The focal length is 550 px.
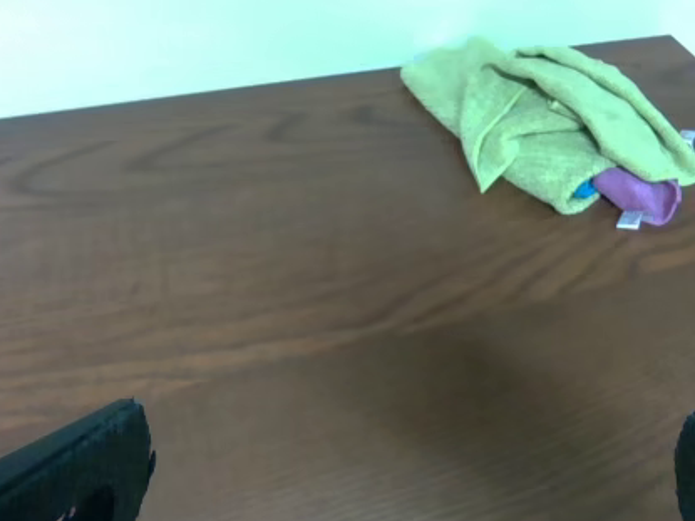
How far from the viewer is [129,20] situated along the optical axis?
57.4 cm

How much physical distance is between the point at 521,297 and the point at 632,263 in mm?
111

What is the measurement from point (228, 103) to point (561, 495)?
0.495m

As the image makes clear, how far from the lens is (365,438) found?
0.373m

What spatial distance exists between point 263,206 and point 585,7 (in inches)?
19.31

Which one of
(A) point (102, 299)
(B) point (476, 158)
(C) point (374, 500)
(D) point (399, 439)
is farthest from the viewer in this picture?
(B) point (476, 158)

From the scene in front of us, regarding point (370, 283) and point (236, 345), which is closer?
point (236, 345)

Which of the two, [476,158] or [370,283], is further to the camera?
[476,158]

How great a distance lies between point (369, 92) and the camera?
612 mm

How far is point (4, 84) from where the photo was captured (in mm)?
600

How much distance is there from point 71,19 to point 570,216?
0.524 m

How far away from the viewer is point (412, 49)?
65.7 centimetres

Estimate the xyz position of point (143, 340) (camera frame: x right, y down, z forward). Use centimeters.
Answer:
(-15.1, 6.0, 42.6)

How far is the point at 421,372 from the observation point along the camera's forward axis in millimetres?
399

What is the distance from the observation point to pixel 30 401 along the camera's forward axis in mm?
401

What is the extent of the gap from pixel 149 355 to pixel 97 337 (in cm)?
4.5

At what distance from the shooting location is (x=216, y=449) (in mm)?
373

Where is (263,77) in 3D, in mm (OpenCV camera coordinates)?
(-96, -215, 650)

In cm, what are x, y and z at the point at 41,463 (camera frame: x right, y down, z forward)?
(-3.9, 2.6, 7.5)

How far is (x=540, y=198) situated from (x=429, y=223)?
0.348 feet

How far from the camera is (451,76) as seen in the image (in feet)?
1.907

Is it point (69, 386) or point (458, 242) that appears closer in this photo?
point (69, 386)

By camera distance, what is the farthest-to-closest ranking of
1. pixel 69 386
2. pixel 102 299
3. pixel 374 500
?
1. pixel 102 299
2. pixel 69 386
3. pixel 374 500
